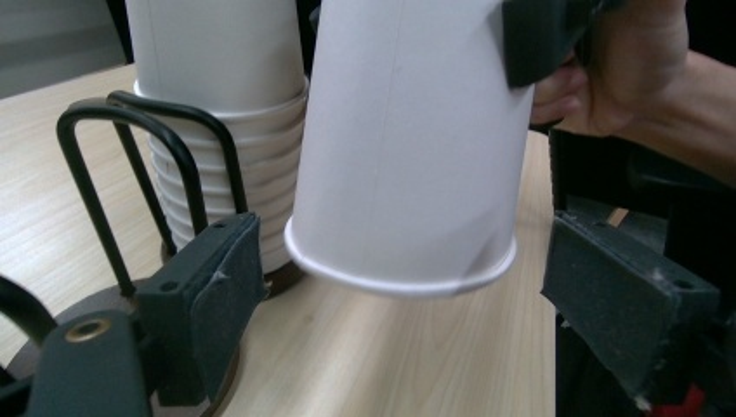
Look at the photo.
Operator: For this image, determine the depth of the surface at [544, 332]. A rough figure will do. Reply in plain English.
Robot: The z-distance from the camera to the surface at [544, 332] is 25 cm.
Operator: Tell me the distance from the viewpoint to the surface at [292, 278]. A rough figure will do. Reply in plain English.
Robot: By my estimate, the surface at [292, 278] is 26 cm from the camera.
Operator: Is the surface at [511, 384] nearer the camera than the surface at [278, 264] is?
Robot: Yes.
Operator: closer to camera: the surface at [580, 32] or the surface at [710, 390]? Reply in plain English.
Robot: Out of the surface at [580, 32] and the surface at [710, 390], closest to the camera is the surface at [710, 390].
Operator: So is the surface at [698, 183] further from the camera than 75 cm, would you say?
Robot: No.
